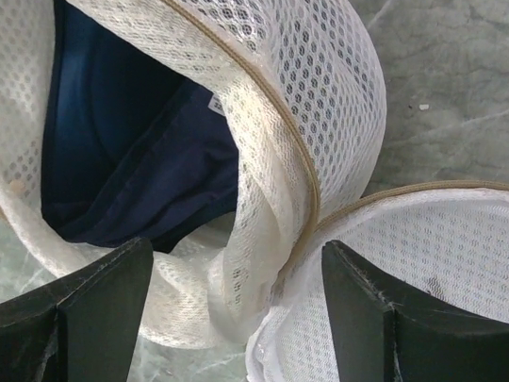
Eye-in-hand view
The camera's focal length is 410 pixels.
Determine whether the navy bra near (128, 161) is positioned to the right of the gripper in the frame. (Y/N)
N
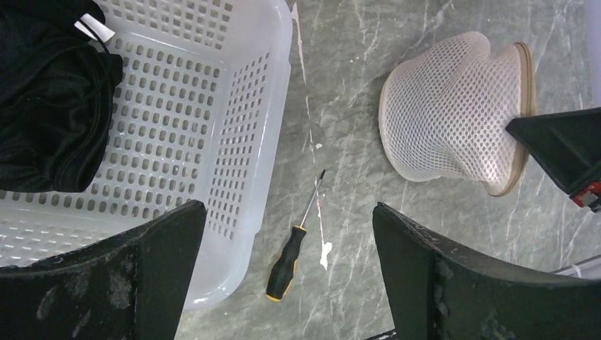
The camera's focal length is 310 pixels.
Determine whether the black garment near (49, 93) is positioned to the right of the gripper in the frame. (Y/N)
N
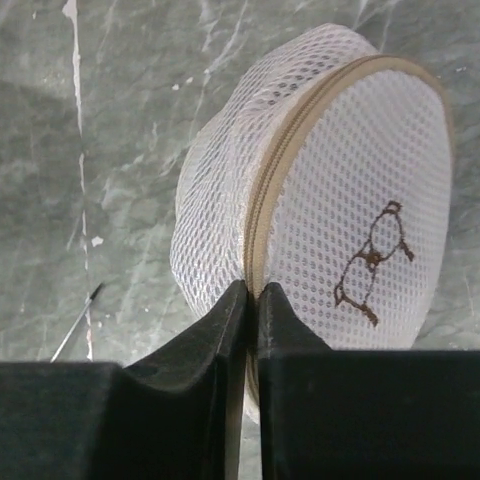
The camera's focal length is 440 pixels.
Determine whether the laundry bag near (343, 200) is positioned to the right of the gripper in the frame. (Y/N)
Y
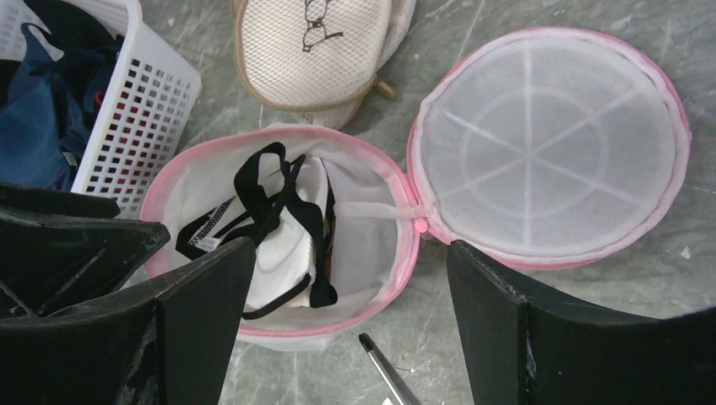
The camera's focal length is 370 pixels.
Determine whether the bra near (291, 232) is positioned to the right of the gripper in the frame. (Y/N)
N
